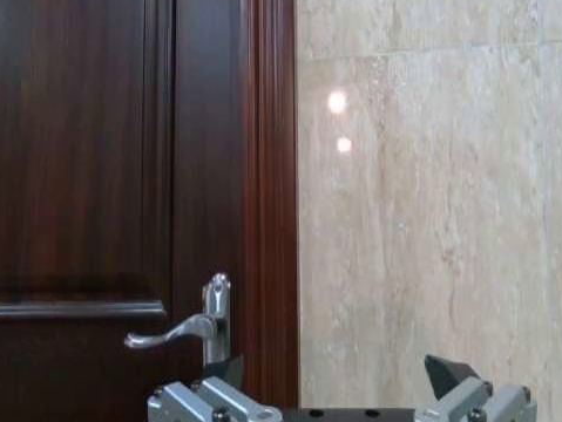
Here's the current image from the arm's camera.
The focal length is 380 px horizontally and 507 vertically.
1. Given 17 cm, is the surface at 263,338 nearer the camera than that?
No
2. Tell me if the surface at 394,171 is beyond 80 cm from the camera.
No
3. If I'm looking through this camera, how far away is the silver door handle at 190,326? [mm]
460 mm
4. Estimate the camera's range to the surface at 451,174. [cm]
37.4 cm
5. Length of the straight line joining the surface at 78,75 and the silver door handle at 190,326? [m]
0.330 m
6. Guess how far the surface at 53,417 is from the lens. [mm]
537 mm
